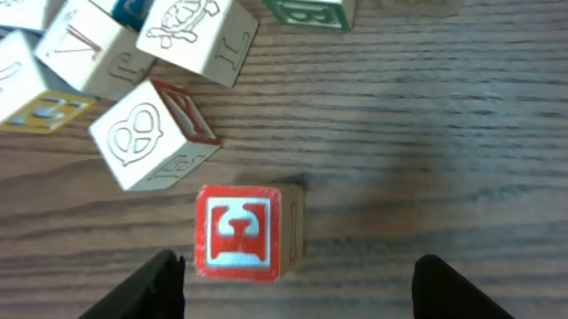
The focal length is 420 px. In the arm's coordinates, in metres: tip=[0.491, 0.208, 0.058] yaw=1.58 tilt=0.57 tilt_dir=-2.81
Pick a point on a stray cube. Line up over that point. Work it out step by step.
Stray cube: pixel (250, 237)
Going straight down, the gripper lands at: (343, 233)
Gap right in the picture ≈ -0.027 m
Gap up in the picture ≈ 0.002 m
Picture right, in the arm's axes = (cos(yaw), sin(yaw)) = (cos(1.58), sin(1.58)) = (-0.009, 1.000)
Picture up, in the arm's axes = (-sin(yaw), cos(yaw)) = (-1.000, -0.009)
Move = gap right * picture right + gap up * picture up = -0.027 * (-0.009, 1.000) + 0.002 * (-1.000, -0.009) = (-0.002, -0.027) m
New position = tip + move = (0.491, 0.208) + (-0.002, -0.027) = (0.489, 0.181) m
Length of the move = sqrt((-0.002)^2 + (-0.027)^2) = 0.027 m
Already lined up (within 0.02 m)? 0.027 >= 0.02, so no
